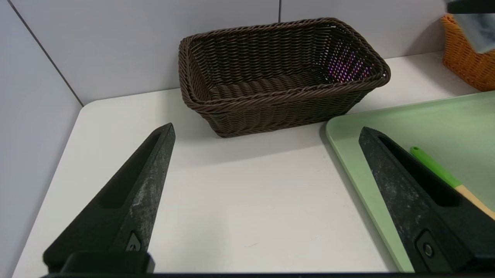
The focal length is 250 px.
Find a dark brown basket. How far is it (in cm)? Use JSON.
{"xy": [273, 76], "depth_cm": 50.2}
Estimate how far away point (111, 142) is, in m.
0.421
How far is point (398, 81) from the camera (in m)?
0.496
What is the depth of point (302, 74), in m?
0.501
